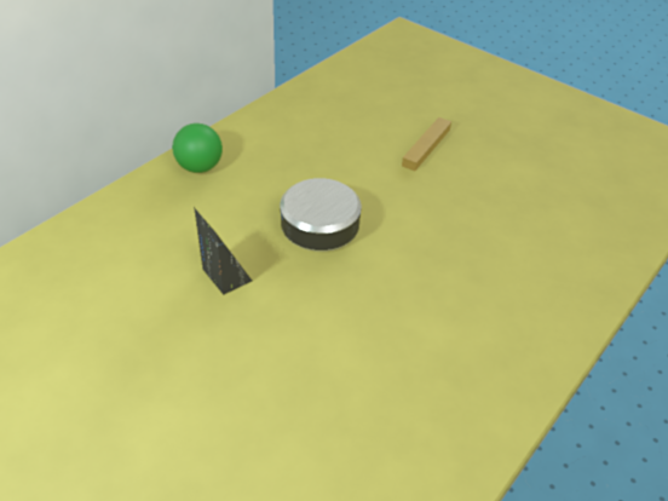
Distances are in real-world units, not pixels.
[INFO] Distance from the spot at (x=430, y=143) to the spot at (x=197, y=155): 28 cm
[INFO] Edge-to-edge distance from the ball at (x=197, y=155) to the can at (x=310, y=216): 10 cm
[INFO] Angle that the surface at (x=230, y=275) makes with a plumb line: 0°
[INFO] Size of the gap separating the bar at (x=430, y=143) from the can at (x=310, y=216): 10 cm
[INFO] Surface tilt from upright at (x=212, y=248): 0°
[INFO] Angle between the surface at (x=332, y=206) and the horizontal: 0°
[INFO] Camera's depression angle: 45°
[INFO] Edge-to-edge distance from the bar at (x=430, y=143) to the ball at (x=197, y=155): 21 cm
